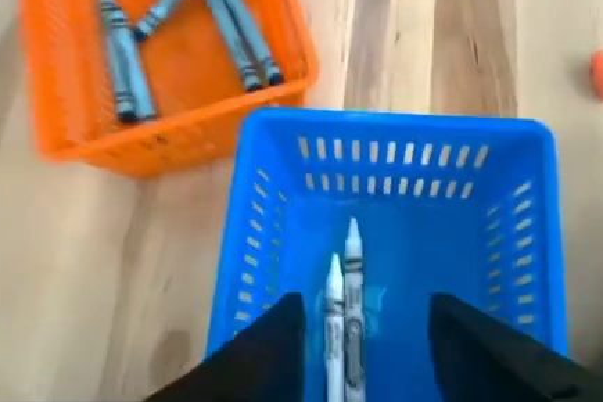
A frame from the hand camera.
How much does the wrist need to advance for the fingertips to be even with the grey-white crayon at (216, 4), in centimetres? 17.0 cm
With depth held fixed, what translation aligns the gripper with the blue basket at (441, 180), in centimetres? right 3.7 cm, up 0.8 cm
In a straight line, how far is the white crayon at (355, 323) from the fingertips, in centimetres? 8.7 cm
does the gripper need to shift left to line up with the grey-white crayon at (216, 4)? yes
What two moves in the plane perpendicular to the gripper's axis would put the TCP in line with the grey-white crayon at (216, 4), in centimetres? left 7.2 cm, up 8.6 cm
